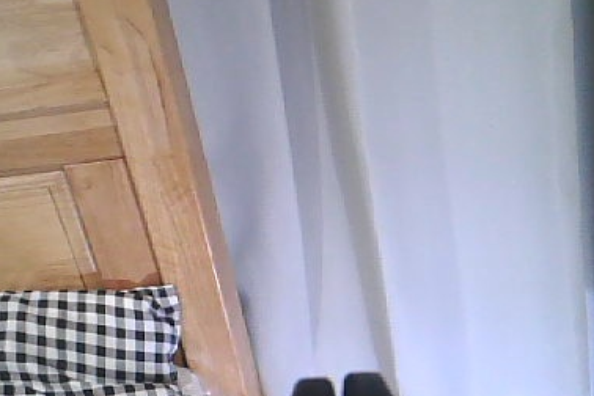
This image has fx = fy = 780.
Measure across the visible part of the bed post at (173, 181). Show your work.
Actual size ≈ 7.3 cm
Edges: (138, 192), (207, 172)
Size in pixels = sqrt((207 - 138)^2 + (192 - 172)^2) = 72 px
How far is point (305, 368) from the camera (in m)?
0.974
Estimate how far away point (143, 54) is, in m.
0.712
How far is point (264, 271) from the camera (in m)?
0.934
